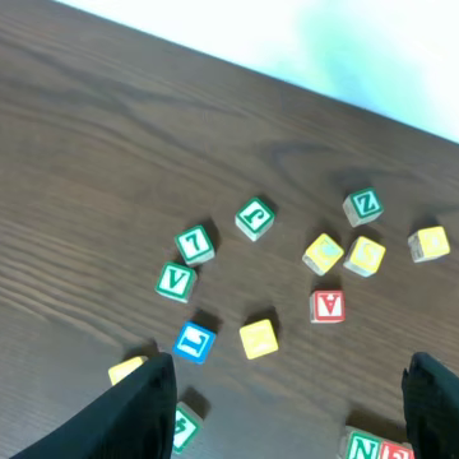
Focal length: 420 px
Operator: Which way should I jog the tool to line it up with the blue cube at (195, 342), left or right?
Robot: Left.
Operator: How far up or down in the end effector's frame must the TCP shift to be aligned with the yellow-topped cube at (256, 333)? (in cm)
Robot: Down 19.0 cm.
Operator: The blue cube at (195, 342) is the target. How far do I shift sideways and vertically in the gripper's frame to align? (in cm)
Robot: Left 8.5 cm; down 19.2 cm.
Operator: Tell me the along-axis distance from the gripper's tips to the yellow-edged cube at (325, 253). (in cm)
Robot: About 30.0 cm.
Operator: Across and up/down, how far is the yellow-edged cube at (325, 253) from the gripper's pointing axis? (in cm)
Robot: Right 3.9 cm; down 13.6 cm.
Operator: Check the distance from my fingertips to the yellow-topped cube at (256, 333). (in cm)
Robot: About 30.7 cm.
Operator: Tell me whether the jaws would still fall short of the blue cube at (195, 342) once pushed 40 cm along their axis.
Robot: No.
